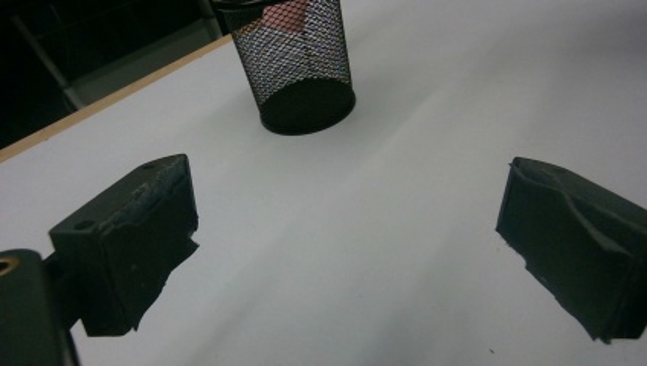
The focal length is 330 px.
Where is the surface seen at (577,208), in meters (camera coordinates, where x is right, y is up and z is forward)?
(0.049, -0.005, 0.063)

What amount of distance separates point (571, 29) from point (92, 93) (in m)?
1.711

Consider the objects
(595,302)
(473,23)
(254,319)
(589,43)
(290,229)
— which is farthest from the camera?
(473,23)

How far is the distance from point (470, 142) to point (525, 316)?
118 millimetres

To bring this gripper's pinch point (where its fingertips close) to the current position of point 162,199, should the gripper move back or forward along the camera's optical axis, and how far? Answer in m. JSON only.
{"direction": "back", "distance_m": 0.033}

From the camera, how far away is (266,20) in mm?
208

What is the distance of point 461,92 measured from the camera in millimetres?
263

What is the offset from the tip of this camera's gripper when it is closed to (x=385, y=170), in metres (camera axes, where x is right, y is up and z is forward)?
(0.030, 0.010, 0.101)

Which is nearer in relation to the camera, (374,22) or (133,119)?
(133,119)

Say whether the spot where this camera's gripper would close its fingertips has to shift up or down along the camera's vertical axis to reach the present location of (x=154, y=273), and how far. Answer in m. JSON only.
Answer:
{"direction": "down", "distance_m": 0.019}

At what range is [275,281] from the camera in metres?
0.165

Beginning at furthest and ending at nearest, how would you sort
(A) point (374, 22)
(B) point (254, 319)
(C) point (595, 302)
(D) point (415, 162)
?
1. (A) point (374, 22)
2. (D) point (415, 162)
3. (B) point (254, 319)
4. (C) point (595, 302)

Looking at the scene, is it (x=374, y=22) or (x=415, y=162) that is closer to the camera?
(x=415, y=162)

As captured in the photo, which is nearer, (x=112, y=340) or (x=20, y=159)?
(x=112, y=340)

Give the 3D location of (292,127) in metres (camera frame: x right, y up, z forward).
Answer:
(-0.024, 0.043, 0.257)

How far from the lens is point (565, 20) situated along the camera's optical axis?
1.078 feet

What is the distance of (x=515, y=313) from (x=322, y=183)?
0.123 meters

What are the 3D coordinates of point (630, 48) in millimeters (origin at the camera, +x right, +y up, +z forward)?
(250, 110, 269)

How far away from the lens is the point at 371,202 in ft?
0.634

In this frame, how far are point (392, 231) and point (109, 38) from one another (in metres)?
1.799

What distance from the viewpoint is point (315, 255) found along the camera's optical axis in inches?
6.80

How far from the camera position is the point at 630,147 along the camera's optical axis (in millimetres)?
189

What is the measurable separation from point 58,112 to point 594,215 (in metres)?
1.752

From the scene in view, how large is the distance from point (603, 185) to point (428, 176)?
0.088 metres

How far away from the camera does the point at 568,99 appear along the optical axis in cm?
23.2

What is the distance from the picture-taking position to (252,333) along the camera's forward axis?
0.148 m

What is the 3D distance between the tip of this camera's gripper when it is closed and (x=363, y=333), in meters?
0.067
